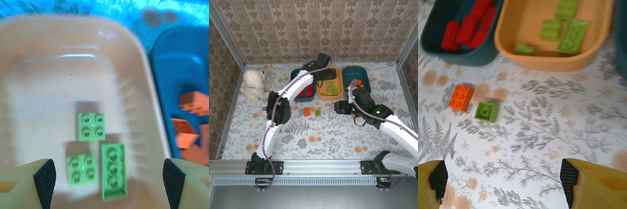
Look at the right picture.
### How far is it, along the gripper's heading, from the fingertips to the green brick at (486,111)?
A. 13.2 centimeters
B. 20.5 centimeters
B

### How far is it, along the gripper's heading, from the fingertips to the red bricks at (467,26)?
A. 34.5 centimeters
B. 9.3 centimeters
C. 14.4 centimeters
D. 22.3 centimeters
A

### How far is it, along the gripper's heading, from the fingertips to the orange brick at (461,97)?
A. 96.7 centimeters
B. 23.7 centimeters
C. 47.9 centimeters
B

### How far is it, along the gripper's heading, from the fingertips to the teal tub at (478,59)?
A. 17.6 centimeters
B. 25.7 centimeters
B

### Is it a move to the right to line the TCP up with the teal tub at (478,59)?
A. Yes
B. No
B

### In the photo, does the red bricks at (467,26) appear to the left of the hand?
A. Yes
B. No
A

